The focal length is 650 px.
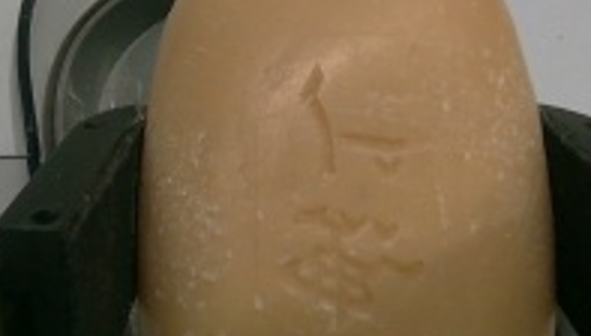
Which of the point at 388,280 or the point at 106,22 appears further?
the point at 106,22

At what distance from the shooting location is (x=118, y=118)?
9.2 cm

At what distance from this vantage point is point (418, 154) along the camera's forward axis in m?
0.077

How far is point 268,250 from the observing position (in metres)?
0.074

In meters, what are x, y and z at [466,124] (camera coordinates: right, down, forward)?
(0.021, -0.005, 0.080)

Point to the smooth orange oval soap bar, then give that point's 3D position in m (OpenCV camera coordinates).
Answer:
(349, 205), at (0.006, 0.004, 0.075)

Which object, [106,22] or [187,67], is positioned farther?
[106,22]

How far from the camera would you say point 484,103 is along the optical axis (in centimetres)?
8.1

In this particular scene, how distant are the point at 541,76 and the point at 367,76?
124 mm

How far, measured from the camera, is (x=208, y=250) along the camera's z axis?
0.250 ft

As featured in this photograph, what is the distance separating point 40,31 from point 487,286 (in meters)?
0.094

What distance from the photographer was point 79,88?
137mm

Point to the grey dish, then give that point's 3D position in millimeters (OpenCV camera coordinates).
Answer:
[82,37], at (-46, -28, 136)

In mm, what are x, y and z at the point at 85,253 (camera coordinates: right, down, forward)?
(-23, 9, 70)

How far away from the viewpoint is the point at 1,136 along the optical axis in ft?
0.544

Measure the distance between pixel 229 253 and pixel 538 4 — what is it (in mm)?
158

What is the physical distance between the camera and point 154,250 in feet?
0.266

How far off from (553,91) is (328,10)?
0.123m

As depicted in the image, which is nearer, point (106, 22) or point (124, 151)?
point (124, 151)
